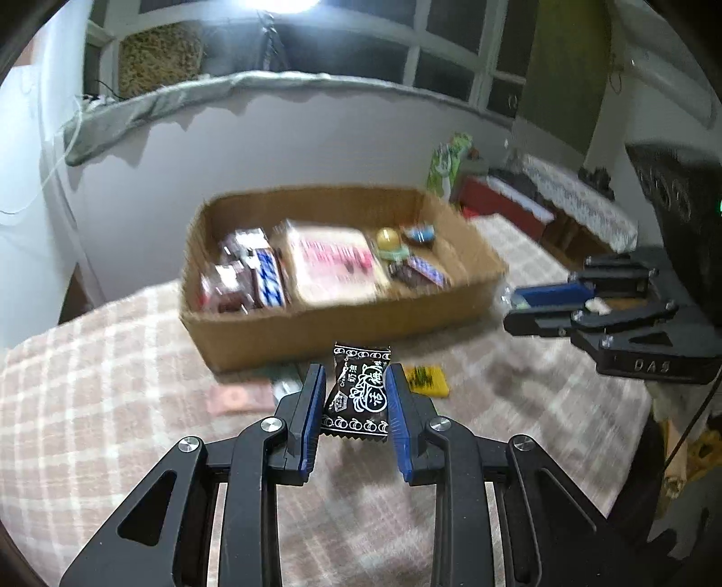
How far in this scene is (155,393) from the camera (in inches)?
6.28

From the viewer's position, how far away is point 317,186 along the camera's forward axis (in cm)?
28.1

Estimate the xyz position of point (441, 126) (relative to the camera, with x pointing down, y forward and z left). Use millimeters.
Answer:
(-579, 759, -285)

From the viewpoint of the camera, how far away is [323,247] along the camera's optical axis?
23.1 centimetres

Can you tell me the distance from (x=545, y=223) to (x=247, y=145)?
82.7cm

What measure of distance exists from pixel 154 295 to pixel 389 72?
1.680 m

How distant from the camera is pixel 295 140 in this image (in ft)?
1.904

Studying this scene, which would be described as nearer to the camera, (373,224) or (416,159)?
(373,224)

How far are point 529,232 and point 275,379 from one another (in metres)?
0.824

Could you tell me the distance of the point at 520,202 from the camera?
0.811 meters

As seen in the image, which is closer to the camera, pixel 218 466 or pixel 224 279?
pixel 218 466

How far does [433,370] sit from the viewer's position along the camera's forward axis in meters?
0.208

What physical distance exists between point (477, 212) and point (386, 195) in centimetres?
66.2

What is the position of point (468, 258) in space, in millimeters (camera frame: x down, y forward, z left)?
(-44, 269, -116)

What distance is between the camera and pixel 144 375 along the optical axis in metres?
0.167

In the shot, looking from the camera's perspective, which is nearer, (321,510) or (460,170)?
(321,510)

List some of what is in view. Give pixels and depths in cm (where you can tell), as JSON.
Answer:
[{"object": "black candy packet", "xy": [358, 398], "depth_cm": 11.2}, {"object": "cardboard box", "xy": [316, 330], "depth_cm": 17.6}, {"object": "yellow sachet", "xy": [427, 379], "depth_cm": 19.9}, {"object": "pink-printed flat pack", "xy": [334, 264], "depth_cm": 22.2}, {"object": "checked tablecloth", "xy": [113, 384]}]

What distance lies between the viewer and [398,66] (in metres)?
1.186
